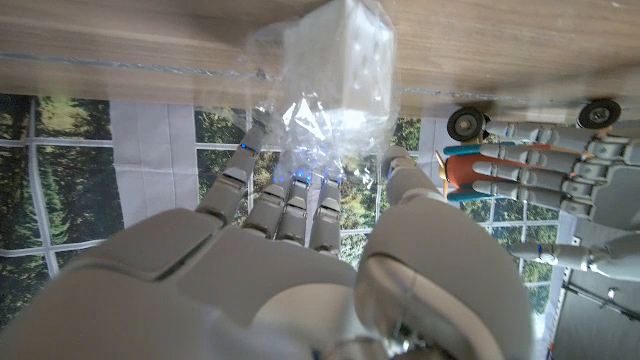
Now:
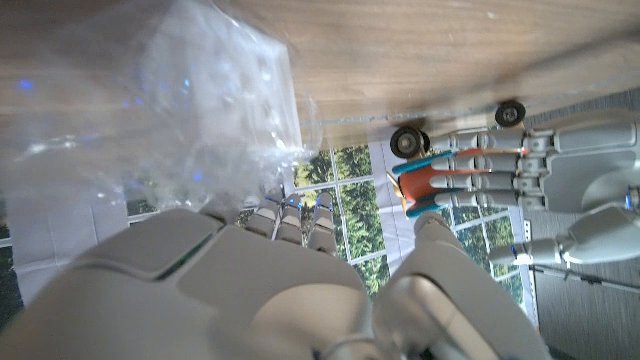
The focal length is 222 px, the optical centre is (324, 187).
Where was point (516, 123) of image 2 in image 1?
[604, 126]
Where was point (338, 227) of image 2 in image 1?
[373, 194]
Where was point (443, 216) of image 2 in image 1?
[483, 209]
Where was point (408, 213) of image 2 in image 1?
[448, 198]
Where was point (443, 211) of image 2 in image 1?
[484, 204]
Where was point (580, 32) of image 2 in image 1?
out of view
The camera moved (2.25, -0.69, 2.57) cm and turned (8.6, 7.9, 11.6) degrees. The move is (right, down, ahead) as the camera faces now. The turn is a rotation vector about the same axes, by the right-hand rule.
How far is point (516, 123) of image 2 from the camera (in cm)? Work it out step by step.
Match in image 1: (604, 126)
Lens distortion: small
Corrected for the turn = (604, 126) rotated by (-8.6, -7.9, -11.6) degrees = (516, 124)
Parallax in y = 124 - 123 = 1 px, too small to triangulate
Depth ≈ 37.4 cm
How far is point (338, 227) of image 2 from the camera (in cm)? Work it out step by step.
Match in image 1: (373, 194)
Lens distortion: small
Corrected for the turn = (373, 194) rotated by (-8.6, -7.9, -11.6) degrees = (346, 220)
Parallax in x = 346 - 338 = 8 px, too small to triangulate
Depth ≈ 58.0 cm
